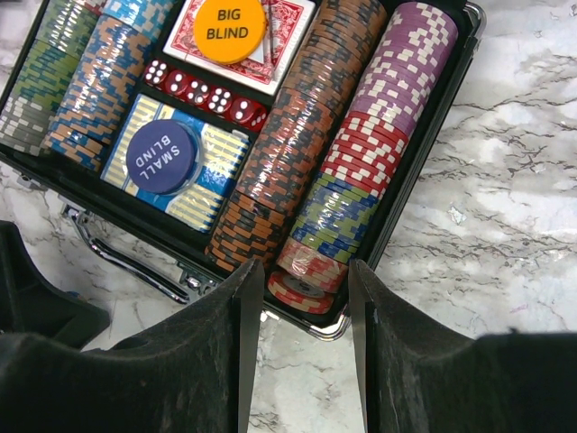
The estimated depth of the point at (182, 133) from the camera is 25.3 centimetres.
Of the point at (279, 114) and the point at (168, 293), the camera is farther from the point at (168, 293).
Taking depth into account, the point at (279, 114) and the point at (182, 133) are 6.8 centimetres apart.
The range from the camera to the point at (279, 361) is 26.0 centimetres.
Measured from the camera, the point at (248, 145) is 25.3 centimetres away.
